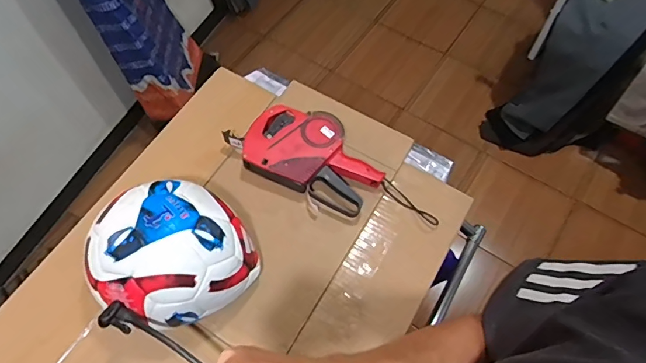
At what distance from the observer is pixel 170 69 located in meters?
1.743

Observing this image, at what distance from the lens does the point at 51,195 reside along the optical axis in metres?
1.815

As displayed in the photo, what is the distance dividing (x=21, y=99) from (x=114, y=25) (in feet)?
1.687

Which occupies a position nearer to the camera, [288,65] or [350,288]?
[350,288]

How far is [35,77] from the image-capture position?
1.660 meters

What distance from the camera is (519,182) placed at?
201.9 centimetres

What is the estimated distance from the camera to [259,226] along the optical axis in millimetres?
693

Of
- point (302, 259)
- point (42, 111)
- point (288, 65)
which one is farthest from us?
point (288, 65)

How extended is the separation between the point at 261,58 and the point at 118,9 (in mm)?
916

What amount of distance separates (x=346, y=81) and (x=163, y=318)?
5.915 ft

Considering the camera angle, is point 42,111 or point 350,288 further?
point 42,111

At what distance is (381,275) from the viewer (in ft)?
2.177

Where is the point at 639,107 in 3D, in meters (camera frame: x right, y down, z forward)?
(1.273, -0.299, 1.767)

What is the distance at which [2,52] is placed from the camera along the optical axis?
1.552 m

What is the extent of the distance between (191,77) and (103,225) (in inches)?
58.68

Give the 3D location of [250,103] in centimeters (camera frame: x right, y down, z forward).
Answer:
(-13.2, -14.2, 79.9)

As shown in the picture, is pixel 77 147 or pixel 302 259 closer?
pixel 302 259

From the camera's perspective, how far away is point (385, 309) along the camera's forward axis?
25.21 inches

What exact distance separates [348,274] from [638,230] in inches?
71.43

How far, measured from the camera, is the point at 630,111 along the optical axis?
1804 millimetres

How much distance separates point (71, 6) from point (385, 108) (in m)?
1.402

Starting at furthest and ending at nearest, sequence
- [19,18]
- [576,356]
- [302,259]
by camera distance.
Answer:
1. [19,18]
2. [302,259]
3. [576,356]

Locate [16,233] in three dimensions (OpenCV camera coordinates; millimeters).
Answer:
(-1208, 206, 1733)
